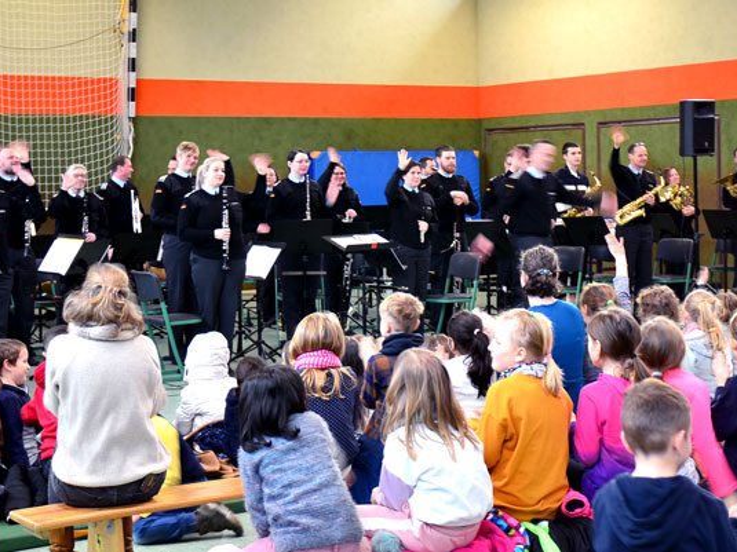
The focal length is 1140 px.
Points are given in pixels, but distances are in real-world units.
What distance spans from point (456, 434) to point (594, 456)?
0.70m

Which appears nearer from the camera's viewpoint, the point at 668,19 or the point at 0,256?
the point at 0,256

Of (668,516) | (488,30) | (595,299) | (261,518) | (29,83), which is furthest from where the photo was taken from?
(488,30)

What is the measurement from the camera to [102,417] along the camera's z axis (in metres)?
4.34

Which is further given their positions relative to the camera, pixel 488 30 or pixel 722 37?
pixel 488 30

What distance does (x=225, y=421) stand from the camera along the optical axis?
543 centimetres

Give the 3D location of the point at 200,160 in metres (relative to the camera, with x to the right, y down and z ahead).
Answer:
(-2.27, -1.57, 15.46)

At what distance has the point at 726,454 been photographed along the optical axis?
175 inches

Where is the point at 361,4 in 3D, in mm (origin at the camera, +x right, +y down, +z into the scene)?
(-100, -3973, 16691)

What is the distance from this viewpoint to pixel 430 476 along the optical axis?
390 cm

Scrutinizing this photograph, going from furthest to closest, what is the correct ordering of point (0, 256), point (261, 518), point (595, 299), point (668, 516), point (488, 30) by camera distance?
1. point (488, 30)
2. point (0, 256)
3. point (595, 299)
4. point (261, 518)
5. point (668, 516)

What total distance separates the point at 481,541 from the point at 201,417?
2.22 m

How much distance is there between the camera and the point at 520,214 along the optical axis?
11.1m

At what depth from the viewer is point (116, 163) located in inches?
450

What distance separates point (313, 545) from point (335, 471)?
0.25 m

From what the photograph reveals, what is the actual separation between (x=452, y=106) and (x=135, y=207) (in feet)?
24.1

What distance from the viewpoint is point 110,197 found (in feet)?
37.0

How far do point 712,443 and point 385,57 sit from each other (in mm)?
13261

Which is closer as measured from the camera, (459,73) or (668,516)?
(668,516)

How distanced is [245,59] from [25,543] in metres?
11.5

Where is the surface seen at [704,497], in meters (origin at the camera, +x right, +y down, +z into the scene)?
(0.90, 0.60, 3.05)

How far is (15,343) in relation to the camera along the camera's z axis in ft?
18.6

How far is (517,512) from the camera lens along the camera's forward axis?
424 centimetres
